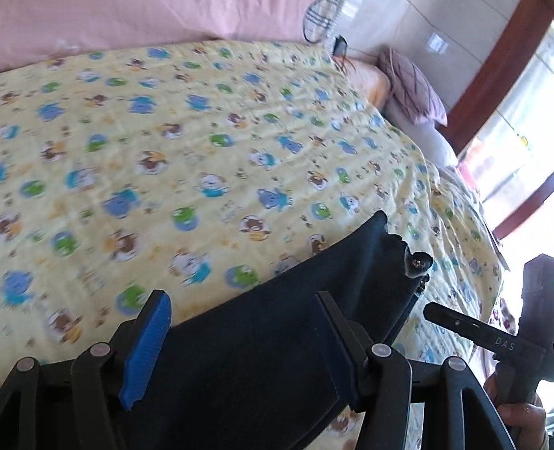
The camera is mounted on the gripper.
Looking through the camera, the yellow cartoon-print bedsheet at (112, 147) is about 0.243 meters away.
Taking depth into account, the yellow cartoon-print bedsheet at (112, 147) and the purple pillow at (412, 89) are 1.398 meters apart.
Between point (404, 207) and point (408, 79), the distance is 1.134 meters.
